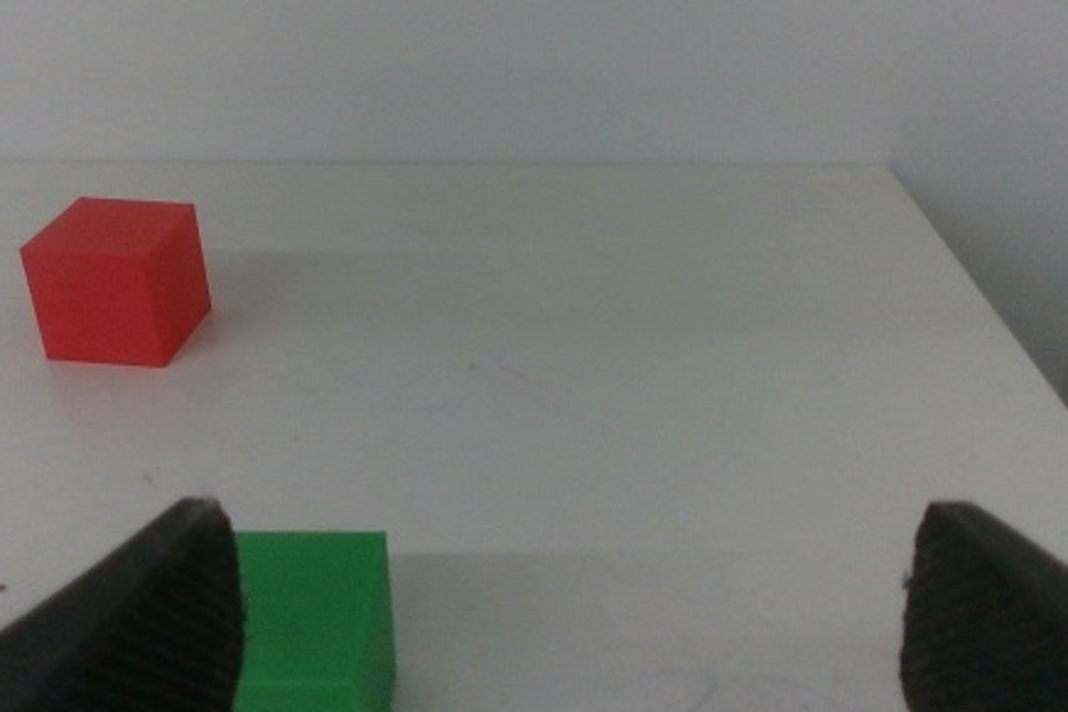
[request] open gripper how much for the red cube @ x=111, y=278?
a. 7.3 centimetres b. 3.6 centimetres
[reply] a.
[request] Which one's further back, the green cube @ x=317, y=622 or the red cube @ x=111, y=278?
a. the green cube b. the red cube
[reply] b.
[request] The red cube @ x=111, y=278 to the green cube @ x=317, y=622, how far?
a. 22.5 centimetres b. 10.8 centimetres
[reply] a.
